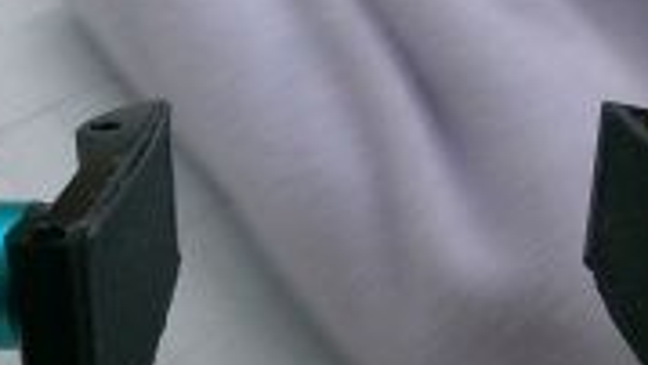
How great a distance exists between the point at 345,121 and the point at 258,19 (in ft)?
0.106

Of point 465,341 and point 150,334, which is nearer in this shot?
point 150,334

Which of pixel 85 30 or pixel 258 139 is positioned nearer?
pixel 258 139

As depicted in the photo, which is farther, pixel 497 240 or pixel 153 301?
pixel 497 240

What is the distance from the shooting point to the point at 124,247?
0.080 meters

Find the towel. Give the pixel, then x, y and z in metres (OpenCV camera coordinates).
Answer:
(483,139), at (0.034, -0.009, 0.168)

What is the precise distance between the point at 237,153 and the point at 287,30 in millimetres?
30

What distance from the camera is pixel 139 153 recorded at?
0.088 meters

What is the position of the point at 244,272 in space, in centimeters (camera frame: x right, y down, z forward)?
(-1.8, 2.0, 17.6)

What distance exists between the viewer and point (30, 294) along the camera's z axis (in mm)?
70

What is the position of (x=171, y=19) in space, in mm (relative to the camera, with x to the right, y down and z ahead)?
(-35, -38, 180)

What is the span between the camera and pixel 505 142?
0.166m

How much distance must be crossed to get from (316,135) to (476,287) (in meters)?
0.047

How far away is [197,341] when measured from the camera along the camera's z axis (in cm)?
16.4

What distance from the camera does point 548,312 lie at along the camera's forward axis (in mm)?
138

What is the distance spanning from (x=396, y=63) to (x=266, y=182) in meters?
0.039

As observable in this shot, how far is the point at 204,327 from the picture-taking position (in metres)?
0.166

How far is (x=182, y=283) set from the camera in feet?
0.562
